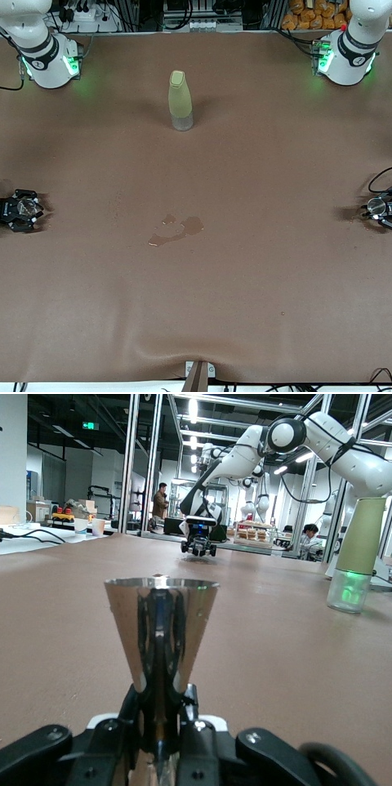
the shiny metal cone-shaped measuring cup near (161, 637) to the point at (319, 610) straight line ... 60.6 centimetres
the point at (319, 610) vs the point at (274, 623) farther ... the point at (319, 610)
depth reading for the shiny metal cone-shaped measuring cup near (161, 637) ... 10.6 centimetres
